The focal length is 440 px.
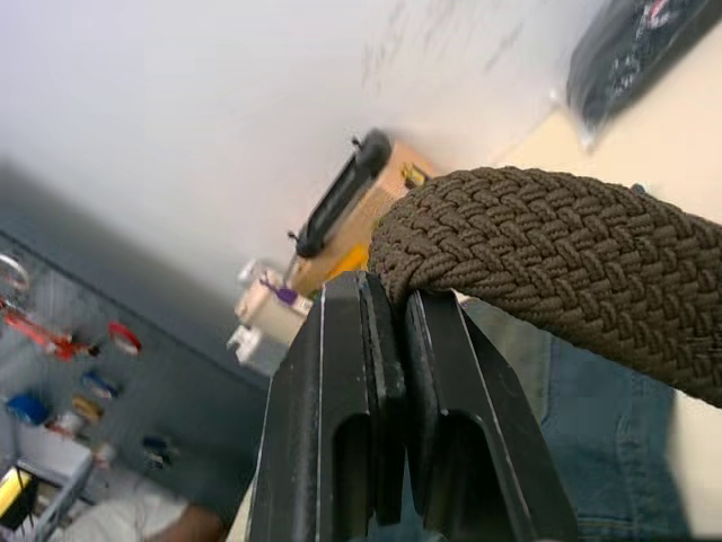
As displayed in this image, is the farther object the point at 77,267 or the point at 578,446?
the point at 77,267

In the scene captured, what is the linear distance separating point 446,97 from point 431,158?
0.309 feet

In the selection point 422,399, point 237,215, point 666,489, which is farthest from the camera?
point 237,215

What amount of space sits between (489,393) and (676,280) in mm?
44

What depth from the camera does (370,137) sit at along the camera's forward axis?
63.0cm

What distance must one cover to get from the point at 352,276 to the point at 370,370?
0.025 meters

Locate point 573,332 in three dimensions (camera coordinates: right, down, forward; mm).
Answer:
(38, 12, 78)

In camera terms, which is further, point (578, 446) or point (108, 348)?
point (108, 348)

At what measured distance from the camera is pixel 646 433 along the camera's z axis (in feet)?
0.759

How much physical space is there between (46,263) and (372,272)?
1067mm

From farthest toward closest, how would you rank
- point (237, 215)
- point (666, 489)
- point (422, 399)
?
point (237, 215), point (666, 489), point (422, 399)

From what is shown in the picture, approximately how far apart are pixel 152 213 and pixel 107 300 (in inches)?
8.86

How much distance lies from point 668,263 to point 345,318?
58mm

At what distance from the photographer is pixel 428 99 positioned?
0.613 metres

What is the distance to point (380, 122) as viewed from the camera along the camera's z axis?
2.148 ft

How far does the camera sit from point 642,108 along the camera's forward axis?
41.7 cm

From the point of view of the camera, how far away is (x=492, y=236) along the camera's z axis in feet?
0.256

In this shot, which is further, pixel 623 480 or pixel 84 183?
pixel 84 183

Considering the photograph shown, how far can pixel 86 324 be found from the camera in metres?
1.048

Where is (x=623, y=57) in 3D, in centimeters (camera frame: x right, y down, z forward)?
(25.2, -19.9, 41.9)

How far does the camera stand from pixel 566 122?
0.548 meters

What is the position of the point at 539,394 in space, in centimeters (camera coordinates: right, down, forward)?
(12.9, 9.1, 31.5)

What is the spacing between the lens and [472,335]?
72 mm
